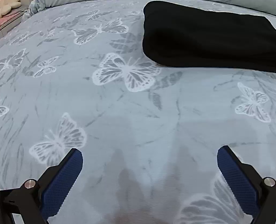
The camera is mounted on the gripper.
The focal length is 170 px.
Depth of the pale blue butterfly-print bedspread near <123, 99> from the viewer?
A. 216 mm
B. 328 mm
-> A
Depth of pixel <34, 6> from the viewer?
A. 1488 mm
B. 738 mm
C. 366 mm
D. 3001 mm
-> B
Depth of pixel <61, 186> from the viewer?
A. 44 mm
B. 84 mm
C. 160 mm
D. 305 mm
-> B
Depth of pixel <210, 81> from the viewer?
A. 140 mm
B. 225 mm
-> B
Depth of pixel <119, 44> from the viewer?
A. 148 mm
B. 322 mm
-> B
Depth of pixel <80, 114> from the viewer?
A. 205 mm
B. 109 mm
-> A
